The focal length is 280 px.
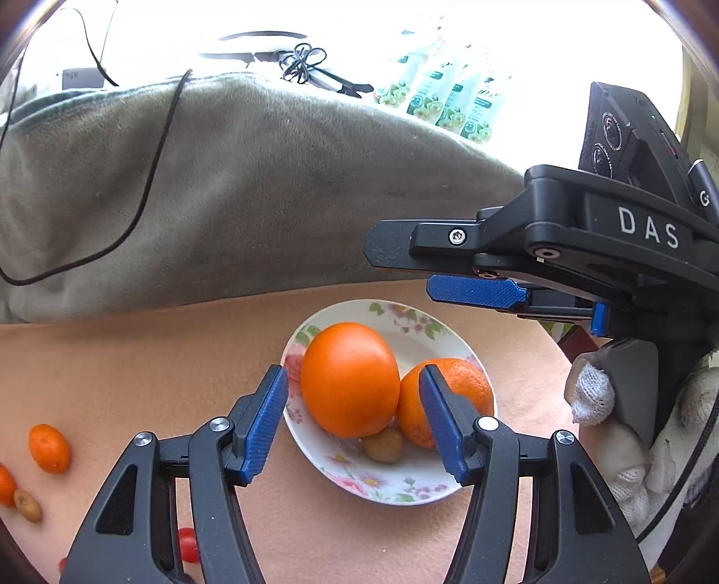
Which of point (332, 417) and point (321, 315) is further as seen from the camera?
point (321, 315)

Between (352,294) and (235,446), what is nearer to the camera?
(235,446)

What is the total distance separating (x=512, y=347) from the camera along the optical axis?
31.0 centimetres

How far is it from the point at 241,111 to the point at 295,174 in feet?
0.189

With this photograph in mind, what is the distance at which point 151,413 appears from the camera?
0.472ft

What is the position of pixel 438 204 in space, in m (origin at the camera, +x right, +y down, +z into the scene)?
(0.082, -0.092, 0.251)

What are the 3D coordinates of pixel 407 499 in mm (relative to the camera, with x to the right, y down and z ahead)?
(32, 122, 133)

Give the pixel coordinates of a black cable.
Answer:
[145,196]

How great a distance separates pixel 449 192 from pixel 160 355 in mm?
297

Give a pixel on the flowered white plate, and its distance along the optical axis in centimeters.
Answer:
(391, 488), 14.1 centimeters

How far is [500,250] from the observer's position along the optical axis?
0.067m

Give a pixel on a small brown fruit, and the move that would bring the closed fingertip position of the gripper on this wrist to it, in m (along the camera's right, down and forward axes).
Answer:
(383, 445), offset (0.019, 0.062, 0.033)

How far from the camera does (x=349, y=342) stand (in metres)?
0.163

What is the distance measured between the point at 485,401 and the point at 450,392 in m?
0.084

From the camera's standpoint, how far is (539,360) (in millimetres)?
307

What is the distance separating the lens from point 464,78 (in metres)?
0.321

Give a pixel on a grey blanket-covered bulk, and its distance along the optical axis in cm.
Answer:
(225, 193), 15.1 cm

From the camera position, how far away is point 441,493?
0.451ft

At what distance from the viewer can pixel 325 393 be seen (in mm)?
151

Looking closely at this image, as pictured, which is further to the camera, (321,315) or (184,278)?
(321,315)

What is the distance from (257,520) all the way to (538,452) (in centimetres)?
15.8

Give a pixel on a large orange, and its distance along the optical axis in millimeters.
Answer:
(349, 380), 149 millimeters
